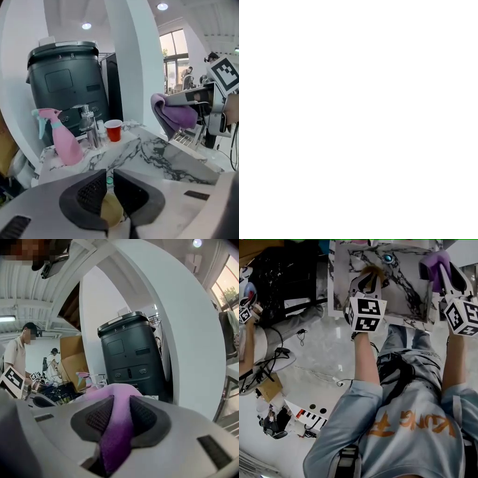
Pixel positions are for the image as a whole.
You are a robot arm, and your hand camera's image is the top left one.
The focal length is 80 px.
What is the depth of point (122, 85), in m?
0.538
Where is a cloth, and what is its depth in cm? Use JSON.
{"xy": [176, 112], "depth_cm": 15.3}
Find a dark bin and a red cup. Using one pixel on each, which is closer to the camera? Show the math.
Dark bin: at (69, 82), depth ≈ 42.7 cm
Red cup: at (113, 129), depth ≈ 30.2 cm
Depths: 30.2 < 42.7
Closer: red cup
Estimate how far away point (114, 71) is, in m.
0.662
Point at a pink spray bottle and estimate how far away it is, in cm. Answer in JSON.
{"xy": [65, 142], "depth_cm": 22.2}
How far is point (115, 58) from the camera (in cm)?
58.2
